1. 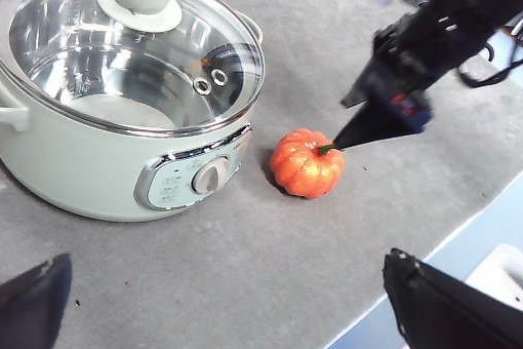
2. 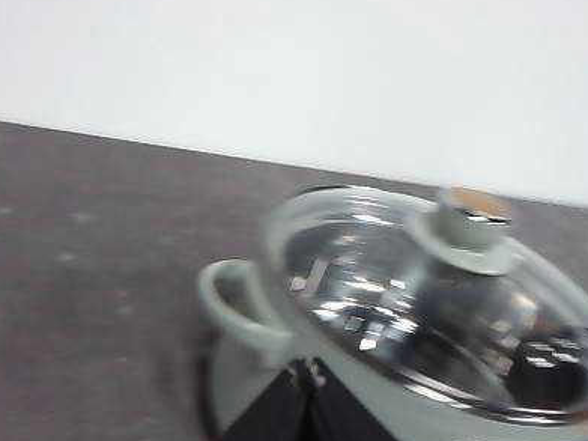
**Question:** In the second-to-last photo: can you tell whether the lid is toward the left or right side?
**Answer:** left

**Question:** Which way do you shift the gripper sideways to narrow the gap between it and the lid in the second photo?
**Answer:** right

